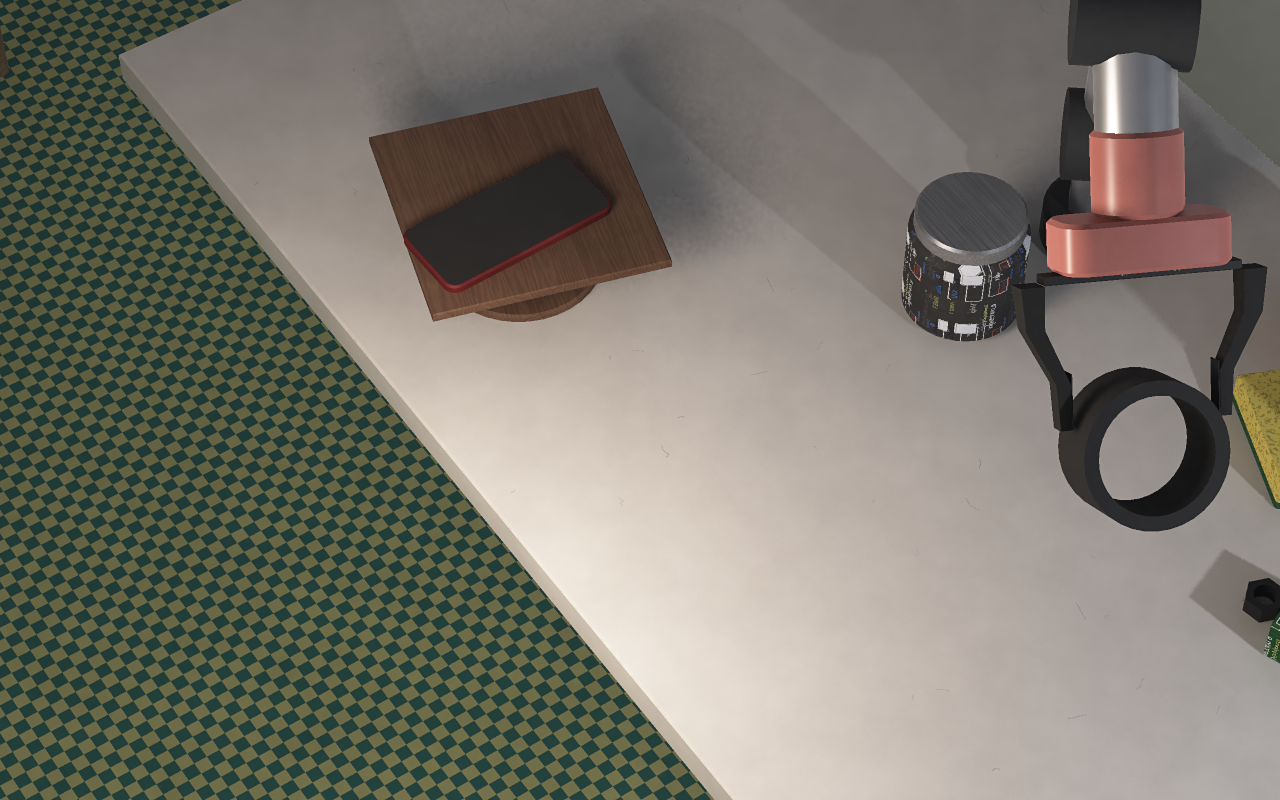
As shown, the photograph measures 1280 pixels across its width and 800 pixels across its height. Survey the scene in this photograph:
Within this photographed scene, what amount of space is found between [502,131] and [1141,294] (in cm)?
49.2

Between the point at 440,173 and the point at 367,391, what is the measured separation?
1.045 m

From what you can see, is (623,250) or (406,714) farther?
(406,714)

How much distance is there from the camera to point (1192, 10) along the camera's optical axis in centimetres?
182.9

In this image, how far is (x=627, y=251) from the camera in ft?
7.300

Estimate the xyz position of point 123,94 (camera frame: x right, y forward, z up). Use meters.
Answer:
(-0.601, 3.581, 0.355)

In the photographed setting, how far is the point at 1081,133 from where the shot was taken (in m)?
2.215

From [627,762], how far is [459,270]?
0.922 m

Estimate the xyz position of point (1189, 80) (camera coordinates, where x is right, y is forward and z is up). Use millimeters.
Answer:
(539, 3020, 313)

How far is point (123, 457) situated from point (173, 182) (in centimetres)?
39.8

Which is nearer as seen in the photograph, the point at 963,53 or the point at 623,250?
the point at 623,250

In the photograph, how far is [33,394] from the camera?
3293mm

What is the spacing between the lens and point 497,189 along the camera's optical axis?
225.2 centimetres

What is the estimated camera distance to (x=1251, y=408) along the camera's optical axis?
7.185ft

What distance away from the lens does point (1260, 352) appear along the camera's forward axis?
7.407 ft

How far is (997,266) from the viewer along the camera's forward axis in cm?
220.2

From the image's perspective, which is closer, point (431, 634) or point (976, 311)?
point (976, 311)
